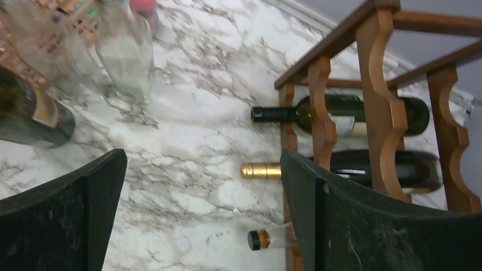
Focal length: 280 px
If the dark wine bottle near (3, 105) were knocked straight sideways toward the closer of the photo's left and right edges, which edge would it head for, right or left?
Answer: left
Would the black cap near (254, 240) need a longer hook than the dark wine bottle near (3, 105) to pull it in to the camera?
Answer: yes
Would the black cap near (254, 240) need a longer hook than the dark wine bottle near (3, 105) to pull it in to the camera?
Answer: yes
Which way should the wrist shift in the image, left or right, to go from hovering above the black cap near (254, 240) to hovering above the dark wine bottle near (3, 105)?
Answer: left
